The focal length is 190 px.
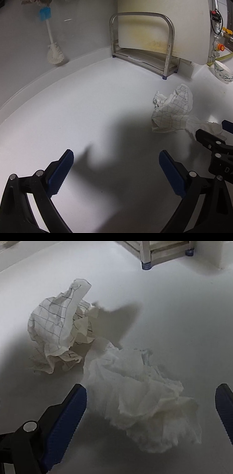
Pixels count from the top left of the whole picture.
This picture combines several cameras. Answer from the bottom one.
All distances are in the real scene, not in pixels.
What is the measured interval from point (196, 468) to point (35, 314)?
0.148m

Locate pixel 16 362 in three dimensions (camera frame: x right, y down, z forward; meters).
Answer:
(-0.104, 0.006, 0.182)

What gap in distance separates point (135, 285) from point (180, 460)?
180mm

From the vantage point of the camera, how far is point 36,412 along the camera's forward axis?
5.83 inches

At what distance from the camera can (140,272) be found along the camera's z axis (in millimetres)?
222

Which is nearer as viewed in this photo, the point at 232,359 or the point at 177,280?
the point at 232,359

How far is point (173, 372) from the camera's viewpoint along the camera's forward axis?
0.143 metres

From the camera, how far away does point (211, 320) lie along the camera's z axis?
16.2 centimetres

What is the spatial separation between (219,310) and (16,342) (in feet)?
0.714

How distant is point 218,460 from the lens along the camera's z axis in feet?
0.332

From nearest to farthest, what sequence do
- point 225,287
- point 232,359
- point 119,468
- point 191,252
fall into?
point 119,468, point 232,359, point 225,287, point 191,252

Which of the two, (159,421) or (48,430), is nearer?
(48,430)

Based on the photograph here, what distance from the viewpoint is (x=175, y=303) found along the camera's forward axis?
0.595ft

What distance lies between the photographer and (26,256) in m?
0.331

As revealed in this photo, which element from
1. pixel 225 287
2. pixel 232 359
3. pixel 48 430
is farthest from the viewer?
pixel 225 287

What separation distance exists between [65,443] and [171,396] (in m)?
0.072

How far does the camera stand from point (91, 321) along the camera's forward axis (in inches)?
7.49

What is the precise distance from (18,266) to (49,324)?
0.289 meters

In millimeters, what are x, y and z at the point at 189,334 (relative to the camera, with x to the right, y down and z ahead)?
(63, -20, 158)

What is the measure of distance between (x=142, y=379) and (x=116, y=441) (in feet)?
0.157

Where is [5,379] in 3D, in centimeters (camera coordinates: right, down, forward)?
(-11.3, 2.4, 17.3)

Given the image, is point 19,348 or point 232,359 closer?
point 232,359

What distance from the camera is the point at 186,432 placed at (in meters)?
0.117
